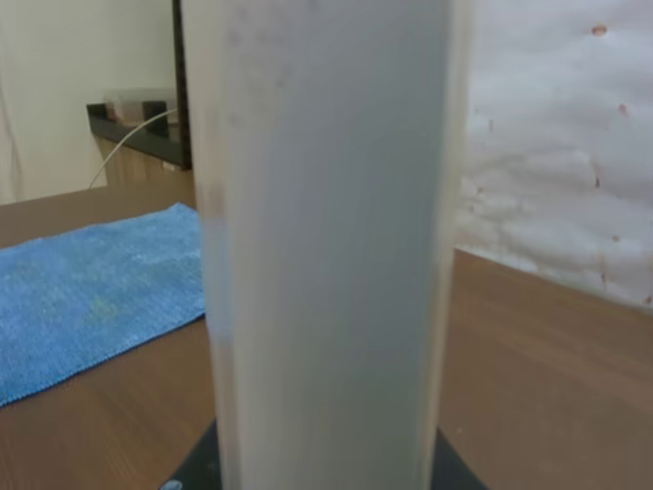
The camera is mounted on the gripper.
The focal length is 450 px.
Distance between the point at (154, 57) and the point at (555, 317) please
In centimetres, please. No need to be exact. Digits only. 174
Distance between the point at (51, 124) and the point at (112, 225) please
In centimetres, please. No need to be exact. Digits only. 122
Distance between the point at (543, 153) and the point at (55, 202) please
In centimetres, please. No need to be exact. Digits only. 69
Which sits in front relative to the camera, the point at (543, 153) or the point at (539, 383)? point at (539, 383)
